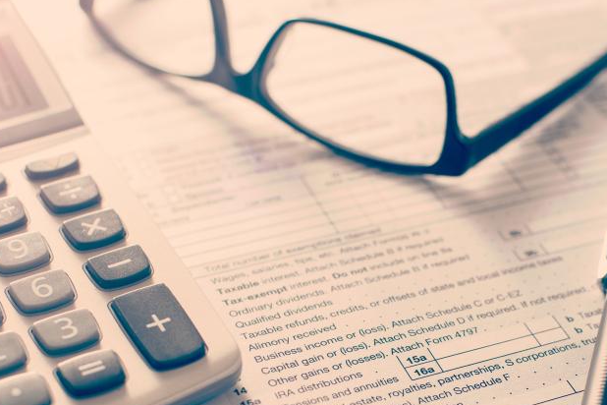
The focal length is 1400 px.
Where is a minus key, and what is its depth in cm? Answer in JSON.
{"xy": [118, 267], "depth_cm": 39.4}
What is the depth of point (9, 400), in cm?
35.9
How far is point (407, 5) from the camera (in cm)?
55.4
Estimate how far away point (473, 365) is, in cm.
40.8
